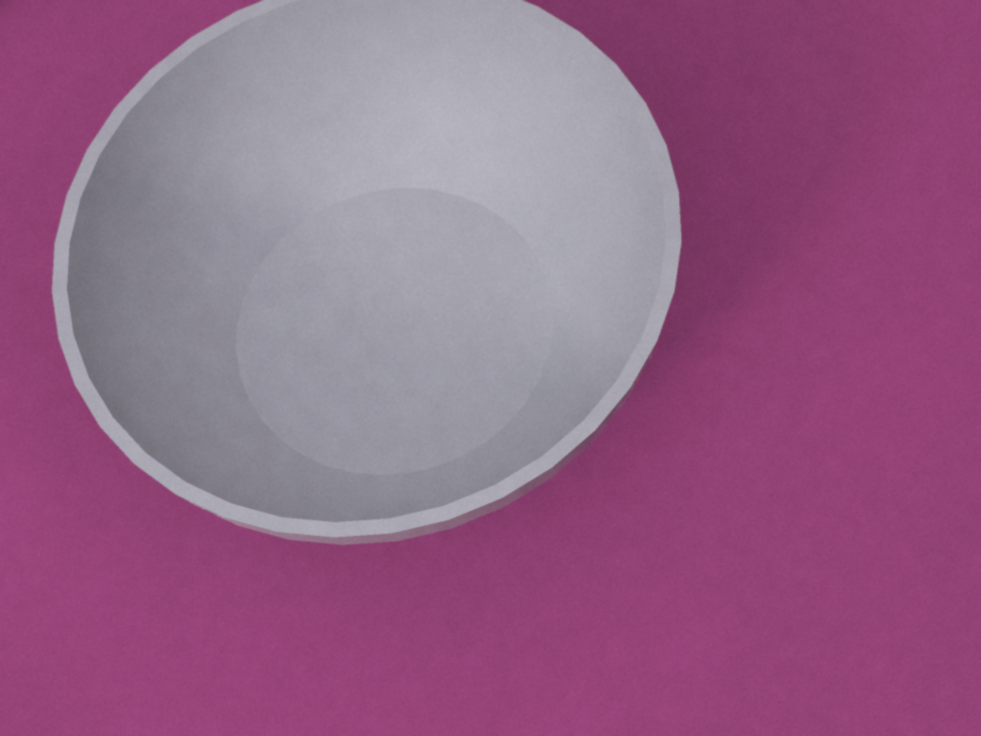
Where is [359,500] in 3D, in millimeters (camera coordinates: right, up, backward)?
(-26, -26, -559)

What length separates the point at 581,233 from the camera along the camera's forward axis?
577 millimetres

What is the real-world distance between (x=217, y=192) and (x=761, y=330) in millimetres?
117

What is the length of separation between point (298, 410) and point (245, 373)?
0.014 metres

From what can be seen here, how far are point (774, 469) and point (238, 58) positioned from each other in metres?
0.138

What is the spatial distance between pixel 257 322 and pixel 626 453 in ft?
0.271

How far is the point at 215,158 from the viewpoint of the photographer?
1.930 ft

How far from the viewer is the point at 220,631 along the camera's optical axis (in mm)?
563

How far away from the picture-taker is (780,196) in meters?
0.589

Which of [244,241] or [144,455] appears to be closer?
[144,455]

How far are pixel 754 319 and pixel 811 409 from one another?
0.024 m

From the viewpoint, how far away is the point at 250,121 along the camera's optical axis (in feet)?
1.934

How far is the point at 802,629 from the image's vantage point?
54.7 cm

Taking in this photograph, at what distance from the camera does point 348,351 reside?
0.582 m

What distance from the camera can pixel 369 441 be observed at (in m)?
0.572

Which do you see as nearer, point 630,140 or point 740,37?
point 630,140

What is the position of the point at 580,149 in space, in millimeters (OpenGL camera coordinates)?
(18, 45, -576)

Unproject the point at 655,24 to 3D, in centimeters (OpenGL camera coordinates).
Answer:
(3.6, 7.4, -61.2)

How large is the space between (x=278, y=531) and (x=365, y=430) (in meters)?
0.054

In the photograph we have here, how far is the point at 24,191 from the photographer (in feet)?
2.015
